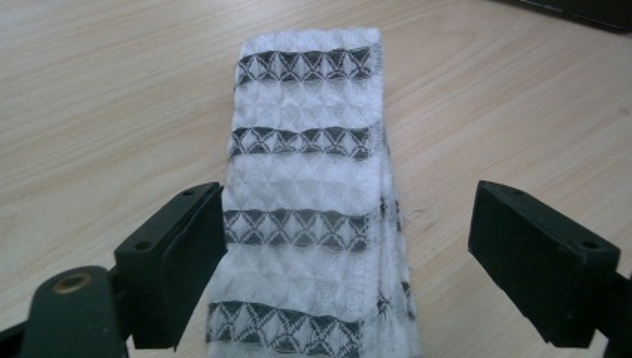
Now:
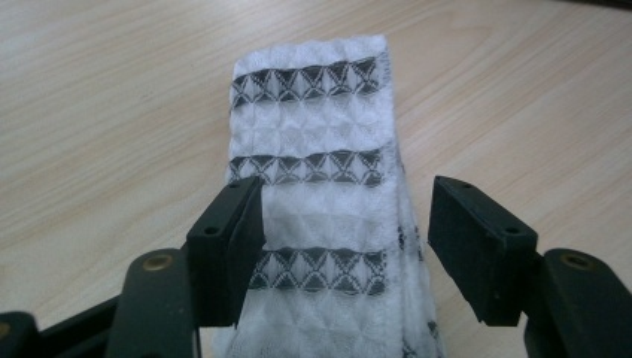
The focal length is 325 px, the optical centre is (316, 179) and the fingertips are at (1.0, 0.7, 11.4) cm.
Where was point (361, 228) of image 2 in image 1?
[348, 195]
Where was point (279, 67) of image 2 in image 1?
[283, 50]
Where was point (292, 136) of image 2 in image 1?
[291, 113]
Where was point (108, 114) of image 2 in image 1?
[118, 84]
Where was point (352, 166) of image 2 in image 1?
[343, 141]
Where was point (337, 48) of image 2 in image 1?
[336, 37]
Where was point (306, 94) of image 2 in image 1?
[305, 76]
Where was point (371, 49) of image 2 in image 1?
[367, 40]
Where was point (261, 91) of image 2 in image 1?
[265, 71]
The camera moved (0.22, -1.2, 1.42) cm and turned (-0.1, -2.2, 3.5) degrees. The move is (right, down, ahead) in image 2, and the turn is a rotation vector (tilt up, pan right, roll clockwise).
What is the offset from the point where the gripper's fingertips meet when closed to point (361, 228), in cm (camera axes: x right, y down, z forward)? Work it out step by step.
Match in image 1: (348, 195)
Lens distortion: small
Corrected for the turn = (348, 195) rotated by (0.1, 2.2, -3.5) degrees = (362, 192)
Parallax in y = 192 - 228 = -36 px
Pixels from centre = 192 - 179 = 13 px
Depth = (focal length * move down - pixels from centre * move ahead) / parallax = (325 * (-1.2) - 13 * 1.42) / (-36) = (-390 - 18.46) / (-36) = -408.46 / (-36) = 11.3 cm
Right of the camera = (x - centre x) * depth / focal length = (361 - 316) * 11.3 / 325 = 1.6 cm
Down from the camera = (y - centre y) * depth / focal length = (228 - 179) * 11.3 / 325 = 1.7 cm
From the fingertips = (right, down, depth) - fingertips = (1.6, 1.7, 11.3) - (1.0, 0.7, 11.4) = (0.6, 1.0, -0.1) cm
Between the fingers? yes
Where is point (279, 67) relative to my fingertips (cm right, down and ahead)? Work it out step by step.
Match in image 1: (283, 50)
Lens distortion: small
Corrected for the turn = (283, 50) rotated by (0.1, 2.2, -3.5) degrees = (288, 52)
Parallax in y = 52 - 67 = -15 px
Pixels from centre = 52 - 179 = -127 px
Depth = (focal length * move down - pixels from centre * move ahead) / parallax = (325 * (-1.2) - (-127) * 1.42) / (-15) = (-390 - (-180.34)) / (-15) = -209.66 / (-15) = 14.0 cm
Right of the camera = (x - centre x) * depth / focal length = (279 - 316) * 14.0 / 325 = -1.6 cm
Down from the camera = (y - centre y) * depth / focal length = (67 - 179) * 14.0 / 325 = -4.8 cm
From the fingertips = (right, down, depth) - fingertips = (-1.6, -4.8, 14.0) - (1.0, 0.7, 11.4) = (-2.6, -5.5, 2.6) cm
Between the fingers? no
